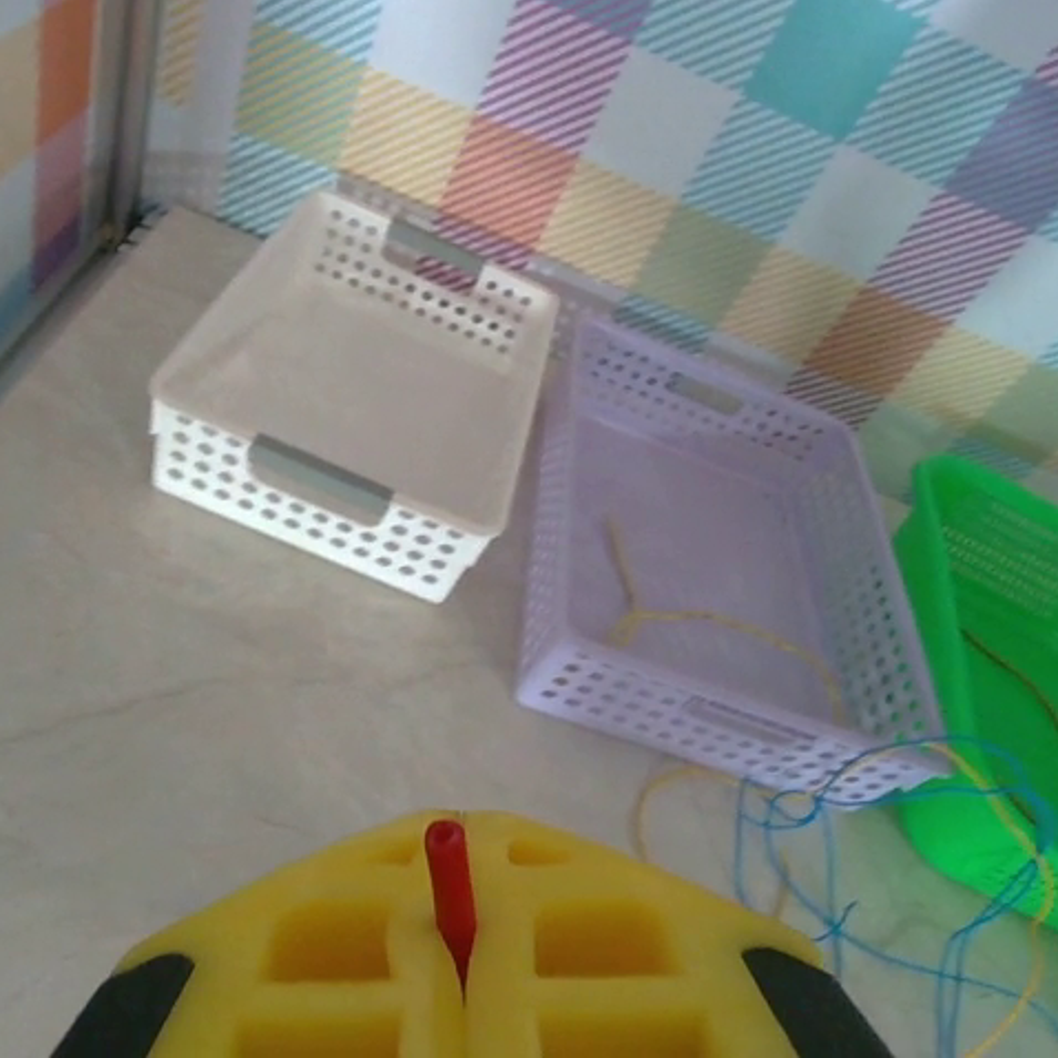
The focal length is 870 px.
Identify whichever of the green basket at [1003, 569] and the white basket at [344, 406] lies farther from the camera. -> I'd go with the green basket.
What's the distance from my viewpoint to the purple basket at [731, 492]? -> Looks like 73.6 cm.
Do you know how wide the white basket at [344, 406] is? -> Maybe 21.1 cm.
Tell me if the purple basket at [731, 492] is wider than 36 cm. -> Nope.
